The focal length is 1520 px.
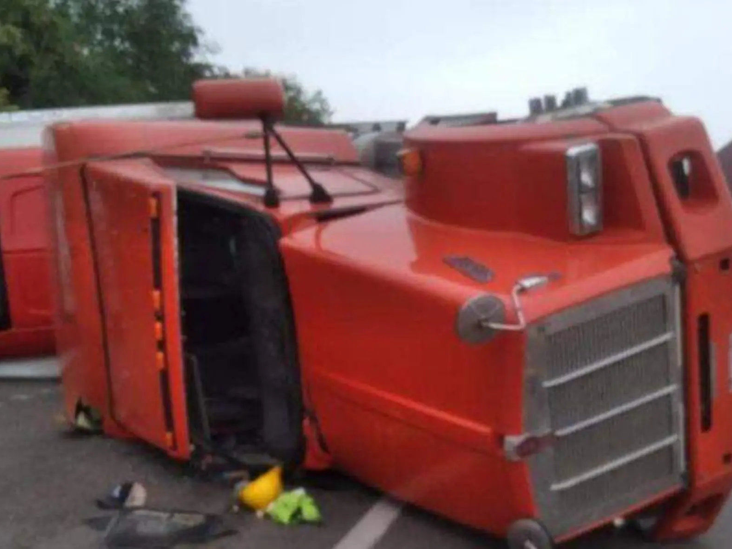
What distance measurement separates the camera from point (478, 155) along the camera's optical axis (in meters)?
6.16

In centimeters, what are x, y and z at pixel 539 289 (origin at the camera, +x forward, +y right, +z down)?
(547, 63, 6)

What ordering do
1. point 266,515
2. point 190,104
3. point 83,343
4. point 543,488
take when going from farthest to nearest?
point 190,104 → point 83,343 → point 266,515 → point 543,488

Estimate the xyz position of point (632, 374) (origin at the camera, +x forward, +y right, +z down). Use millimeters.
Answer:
(5708, 1003, 375)

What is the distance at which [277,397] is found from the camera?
6.98 metres

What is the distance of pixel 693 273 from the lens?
227 inches

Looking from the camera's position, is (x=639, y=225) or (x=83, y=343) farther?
(x=83, y=343)

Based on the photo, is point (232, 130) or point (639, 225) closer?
point (639, 225)

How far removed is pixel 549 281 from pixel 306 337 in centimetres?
145

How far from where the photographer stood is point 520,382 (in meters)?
5.38

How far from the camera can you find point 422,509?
6.63 m

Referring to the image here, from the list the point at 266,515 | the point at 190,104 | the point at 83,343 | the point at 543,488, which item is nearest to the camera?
the point at 543,488

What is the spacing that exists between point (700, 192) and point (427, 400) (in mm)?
1381

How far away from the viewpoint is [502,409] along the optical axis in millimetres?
5446

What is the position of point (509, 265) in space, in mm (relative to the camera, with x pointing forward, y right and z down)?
(5793, 549, -33)

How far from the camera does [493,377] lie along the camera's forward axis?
5447mm

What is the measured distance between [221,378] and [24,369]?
187 inches

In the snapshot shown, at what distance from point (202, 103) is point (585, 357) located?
7.52 feet

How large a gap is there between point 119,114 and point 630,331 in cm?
733

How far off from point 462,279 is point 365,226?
104cm

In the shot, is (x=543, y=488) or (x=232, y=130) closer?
(x=543, y=488)

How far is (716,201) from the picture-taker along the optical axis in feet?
19.7

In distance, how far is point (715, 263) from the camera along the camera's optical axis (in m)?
5.85
